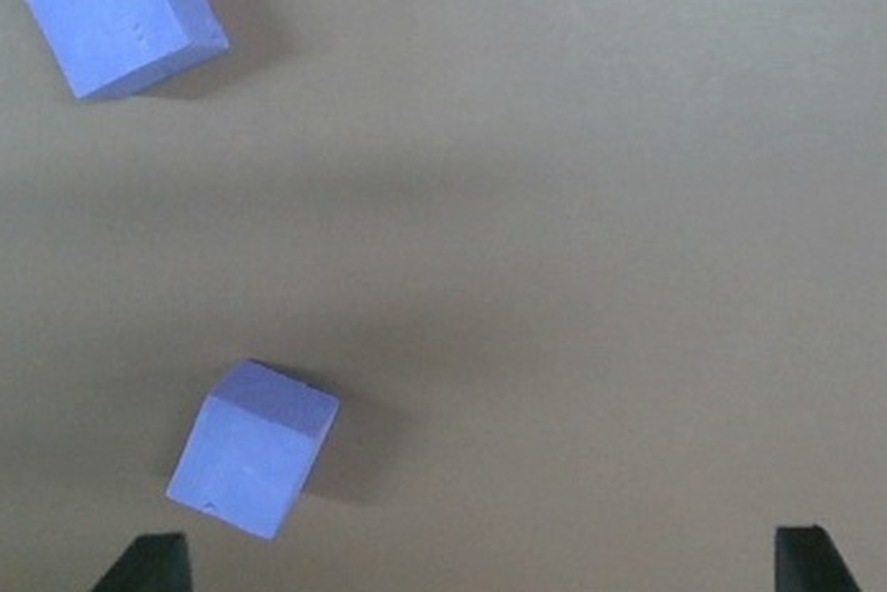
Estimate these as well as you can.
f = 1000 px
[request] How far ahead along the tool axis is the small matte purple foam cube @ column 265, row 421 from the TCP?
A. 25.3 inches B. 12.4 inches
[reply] B
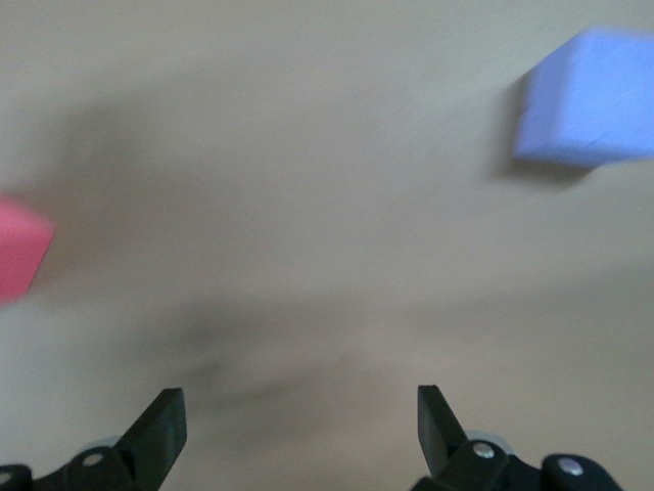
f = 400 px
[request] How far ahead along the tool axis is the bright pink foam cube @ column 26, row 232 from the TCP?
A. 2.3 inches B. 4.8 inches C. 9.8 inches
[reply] B
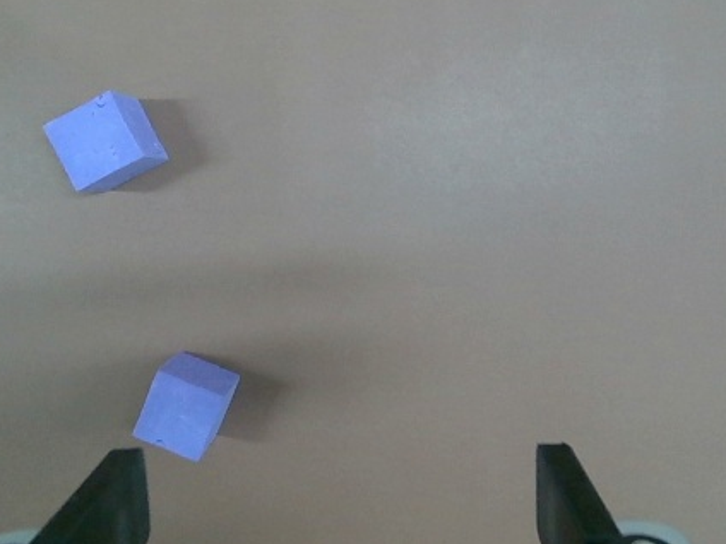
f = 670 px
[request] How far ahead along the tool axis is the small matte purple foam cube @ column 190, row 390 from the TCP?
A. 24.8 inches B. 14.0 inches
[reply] B
